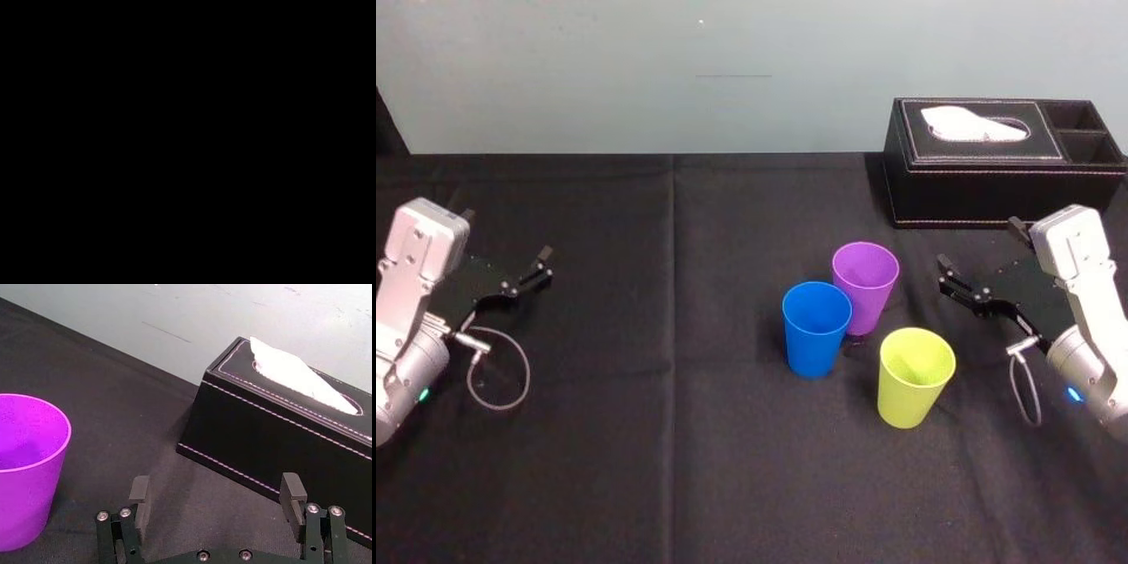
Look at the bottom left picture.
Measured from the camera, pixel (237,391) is 26.0 centimetres away.
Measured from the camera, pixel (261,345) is 30.0 centimetres away.
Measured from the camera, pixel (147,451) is 30.6 centimetres away.
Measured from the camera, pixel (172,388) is 41.0 centimetres away.
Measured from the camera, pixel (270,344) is 62.3 centimetres away.
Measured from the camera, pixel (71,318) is 76.7 centimetres away.
